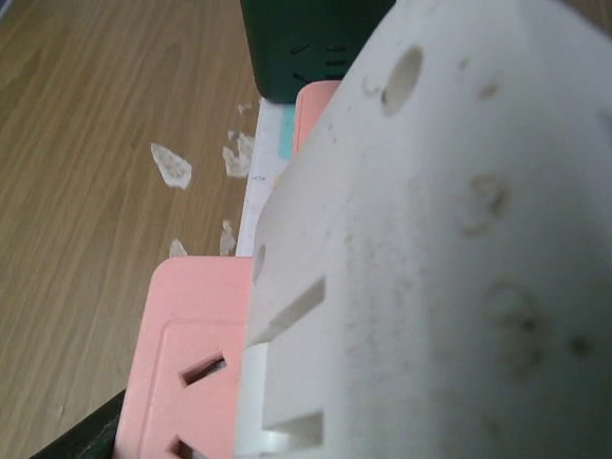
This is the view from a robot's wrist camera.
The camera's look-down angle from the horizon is 57 deg.
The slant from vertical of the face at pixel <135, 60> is 90 deg.
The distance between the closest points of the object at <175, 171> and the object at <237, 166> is 1.6 cm.
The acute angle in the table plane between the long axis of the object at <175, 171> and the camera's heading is 40 deg.
